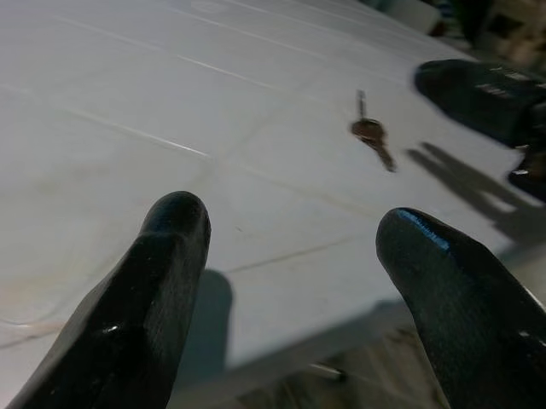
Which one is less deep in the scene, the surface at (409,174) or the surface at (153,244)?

the surface at (153,244)

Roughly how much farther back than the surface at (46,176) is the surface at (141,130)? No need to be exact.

4 centimeters

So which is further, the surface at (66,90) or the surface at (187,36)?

the surface at (187,36)

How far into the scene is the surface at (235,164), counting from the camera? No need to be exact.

18 centimeters

